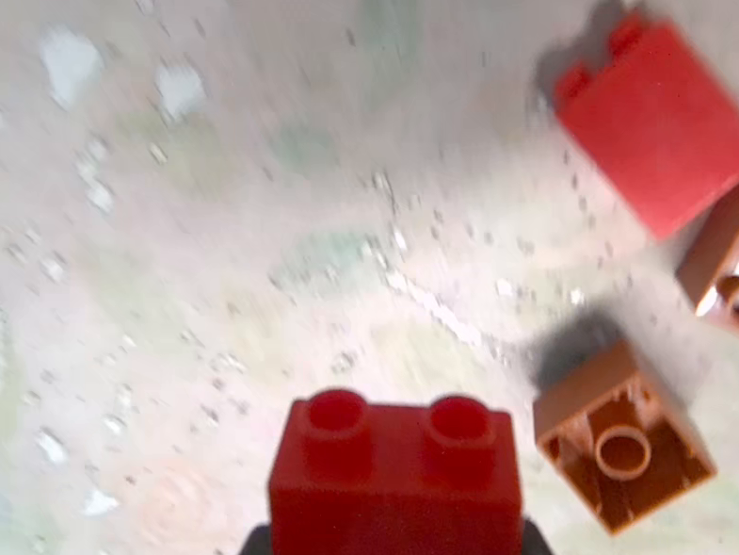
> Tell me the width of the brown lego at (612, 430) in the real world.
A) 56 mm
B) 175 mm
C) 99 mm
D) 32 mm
D
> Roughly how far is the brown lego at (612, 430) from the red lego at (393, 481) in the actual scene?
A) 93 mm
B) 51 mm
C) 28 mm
A
